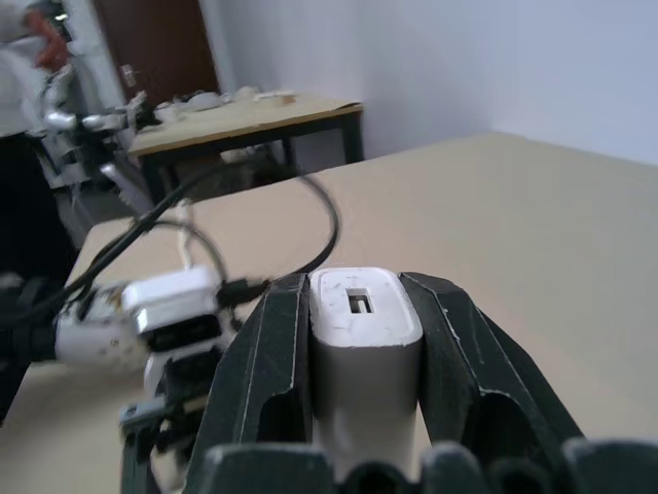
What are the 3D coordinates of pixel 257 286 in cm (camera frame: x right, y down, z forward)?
(-3.8, 2.3, 23.5)

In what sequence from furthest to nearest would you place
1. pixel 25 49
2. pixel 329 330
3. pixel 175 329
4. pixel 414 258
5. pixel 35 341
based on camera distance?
pixel 25 49 → pixel 414 258 → pixel 35 341 → pixel 175 329 → pixel 329 330

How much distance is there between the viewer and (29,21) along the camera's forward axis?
2.704 feet

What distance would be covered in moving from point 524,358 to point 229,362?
0.153ft

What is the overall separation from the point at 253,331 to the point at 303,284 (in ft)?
0.06

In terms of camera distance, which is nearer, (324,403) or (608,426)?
(324,403)

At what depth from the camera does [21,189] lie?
0.91 metres

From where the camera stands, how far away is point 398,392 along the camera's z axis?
78mm

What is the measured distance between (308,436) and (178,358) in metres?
0.20

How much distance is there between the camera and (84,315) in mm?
285

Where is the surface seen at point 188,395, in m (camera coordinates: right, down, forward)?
(-0.074, 0.082, 0.222)

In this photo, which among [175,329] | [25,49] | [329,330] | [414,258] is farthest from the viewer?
[25,49]

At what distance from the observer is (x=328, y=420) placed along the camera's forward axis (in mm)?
81

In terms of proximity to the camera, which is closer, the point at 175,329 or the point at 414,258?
the point at 175,329

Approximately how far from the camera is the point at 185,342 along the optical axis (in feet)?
0.76

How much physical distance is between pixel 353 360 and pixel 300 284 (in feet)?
0.06

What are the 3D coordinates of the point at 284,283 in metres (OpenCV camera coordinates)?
(-0.008, 0.008, 0.084)

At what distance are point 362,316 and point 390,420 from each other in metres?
0.02

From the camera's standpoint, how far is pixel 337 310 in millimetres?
84

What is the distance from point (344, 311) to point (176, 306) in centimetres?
14.7

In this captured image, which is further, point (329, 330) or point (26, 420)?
point (26, 420)

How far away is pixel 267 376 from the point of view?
0.199 ft

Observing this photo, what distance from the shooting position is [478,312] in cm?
7.2
